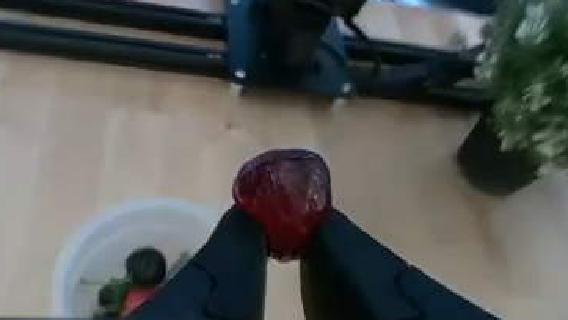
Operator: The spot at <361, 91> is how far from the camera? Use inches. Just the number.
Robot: 20.3
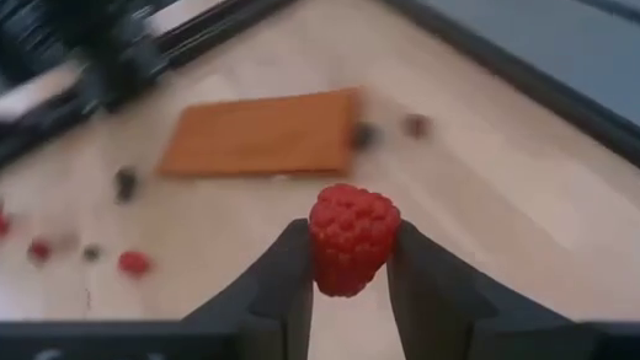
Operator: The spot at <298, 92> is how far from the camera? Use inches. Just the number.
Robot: 19.4
